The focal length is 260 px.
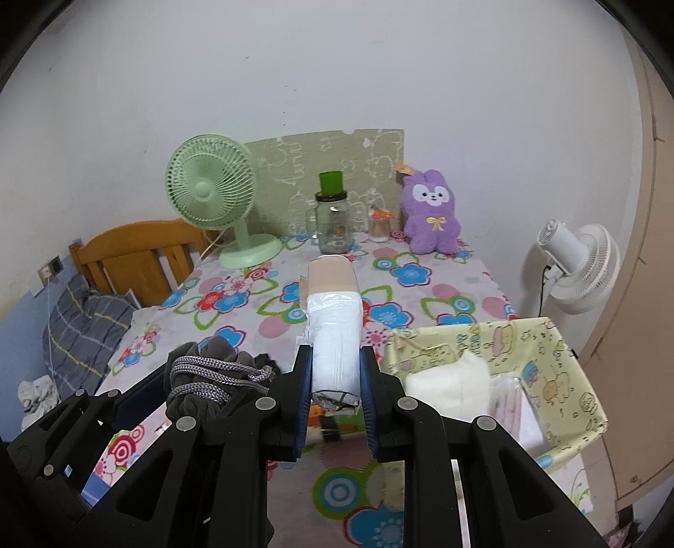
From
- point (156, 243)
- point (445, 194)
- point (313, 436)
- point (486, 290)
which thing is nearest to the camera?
point (313, 436)

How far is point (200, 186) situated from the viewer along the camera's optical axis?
0.438m

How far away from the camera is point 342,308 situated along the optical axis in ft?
0.441

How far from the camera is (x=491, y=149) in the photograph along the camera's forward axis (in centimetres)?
53.9

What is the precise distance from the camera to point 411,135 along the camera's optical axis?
0.558 meters

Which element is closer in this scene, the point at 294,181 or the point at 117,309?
the point at 294,181

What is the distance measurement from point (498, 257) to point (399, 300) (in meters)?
0.510

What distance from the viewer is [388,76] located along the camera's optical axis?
472 mm

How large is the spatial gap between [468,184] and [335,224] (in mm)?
395

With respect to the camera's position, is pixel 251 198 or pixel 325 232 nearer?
pixel 251 198

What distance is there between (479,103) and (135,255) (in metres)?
1.240

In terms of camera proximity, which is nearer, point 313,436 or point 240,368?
point 240,368

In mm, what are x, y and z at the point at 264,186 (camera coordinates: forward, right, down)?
(667, -197, -285)

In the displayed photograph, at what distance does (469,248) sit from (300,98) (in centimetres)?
57.2

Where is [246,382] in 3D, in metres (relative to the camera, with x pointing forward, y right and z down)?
(0.113, -0.042, 0.045)

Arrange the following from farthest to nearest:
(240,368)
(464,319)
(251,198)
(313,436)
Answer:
1. (251,198)
2. (464,319)
3. (313,436)
4. (240,368)

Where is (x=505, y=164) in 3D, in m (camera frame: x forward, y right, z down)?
(0.552, 0.480, -0.352)

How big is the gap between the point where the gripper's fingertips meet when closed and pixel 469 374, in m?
0.163

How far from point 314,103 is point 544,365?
701mm

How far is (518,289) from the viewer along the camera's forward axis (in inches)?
30.15

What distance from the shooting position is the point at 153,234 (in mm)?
726

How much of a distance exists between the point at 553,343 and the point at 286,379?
0.281 meters

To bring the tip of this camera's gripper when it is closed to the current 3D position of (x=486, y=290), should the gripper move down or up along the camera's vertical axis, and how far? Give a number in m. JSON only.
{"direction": "up", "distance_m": 0.035}

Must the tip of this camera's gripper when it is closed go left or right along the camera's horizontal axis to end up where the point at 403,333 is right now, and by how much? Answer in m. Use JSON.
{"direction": "right", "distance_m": 0.063}

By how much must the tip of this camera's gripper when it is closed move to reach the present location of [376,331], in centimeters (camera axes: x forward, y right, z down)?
(25.3, 6.0, 2.7)

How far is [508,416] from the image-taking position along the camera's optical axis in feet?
0.673

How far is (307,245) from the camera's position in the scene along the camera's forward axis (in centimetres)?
66.5
